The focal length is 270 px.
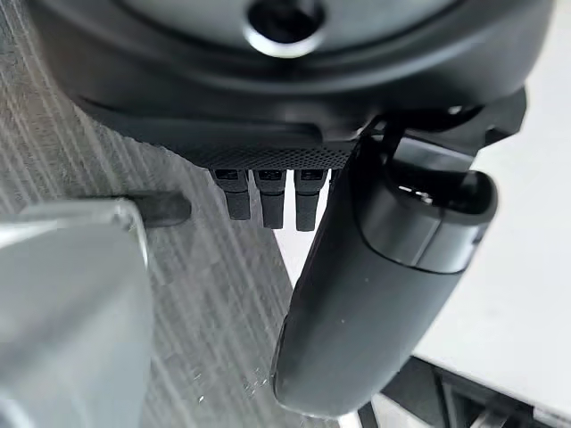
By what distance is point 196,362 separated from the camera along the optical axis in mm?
589

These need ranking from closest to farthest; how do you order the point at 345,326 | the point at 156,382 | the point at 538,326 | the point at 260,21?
the point at 260,21 < the point at 345,326 < the point at 538,326 < the point at 156,382

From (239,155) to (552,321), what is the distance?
0.312m

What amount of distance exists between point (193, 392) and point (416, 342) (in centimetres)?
67.3

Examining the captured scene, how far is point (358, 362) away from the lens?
0.068 meters

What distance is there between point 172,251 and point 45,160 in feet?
0.818

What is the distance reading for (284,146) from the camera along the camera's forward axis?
0.071 m

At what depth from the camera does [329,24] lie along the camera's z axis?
4.0 cm

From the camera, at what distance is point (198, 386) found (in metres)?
0.594

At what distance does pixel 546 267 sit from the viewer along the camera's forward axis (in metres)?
0.230

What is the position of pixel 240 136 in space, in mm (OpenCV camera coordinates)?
(-14, -21, 64)

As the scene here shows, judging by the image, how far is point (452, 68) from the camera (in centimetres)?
4.3

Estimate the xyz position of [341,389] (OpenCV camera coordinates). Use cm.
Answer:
(1.1, 4.4, 7.2)

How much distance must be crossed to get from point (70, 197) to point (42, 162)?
67 mm

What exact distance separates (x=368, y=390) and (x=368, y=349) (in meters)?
0.015

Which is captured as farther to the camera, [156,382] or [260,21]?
[156,382]

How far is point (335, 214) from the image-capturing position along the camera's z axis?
0.061 metres

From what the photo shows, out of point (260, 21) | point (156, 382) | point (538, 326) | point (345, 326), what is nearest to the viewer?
point (260, 21)

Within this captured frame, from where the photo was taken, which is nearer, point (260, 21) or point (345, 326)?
point (260, 21)

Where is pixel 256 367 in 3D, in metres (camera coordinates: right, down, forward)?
(-0.103, 0.352, 0.667)

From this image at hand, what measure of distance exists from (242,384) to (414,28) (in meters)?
0.752

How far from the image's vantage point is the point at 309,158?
95 millimetres
